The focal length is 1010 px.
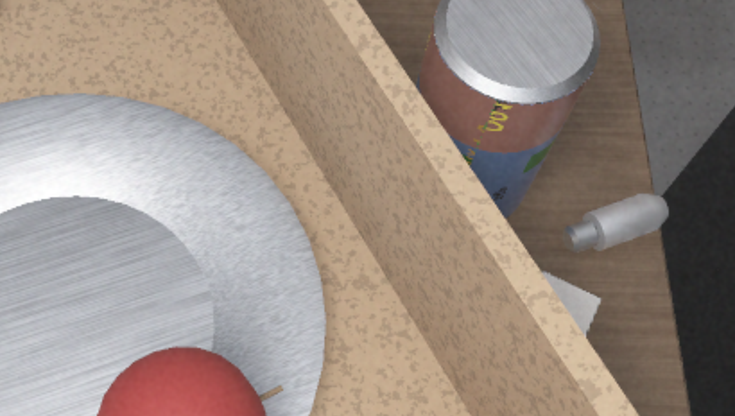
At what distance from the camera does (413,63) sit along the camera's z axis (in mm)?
540

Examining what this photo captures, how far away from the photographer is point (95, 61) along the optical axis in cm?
51.6

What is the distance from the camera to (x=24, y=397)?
1.415ft

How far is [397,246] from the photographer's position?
44.8cm

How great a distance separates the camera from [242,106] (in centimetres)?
51.3

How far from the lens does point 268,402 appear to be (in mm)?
434

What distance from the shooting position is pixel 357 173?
45.3cm

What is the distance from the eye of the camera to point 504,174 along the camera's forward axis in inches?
17.54
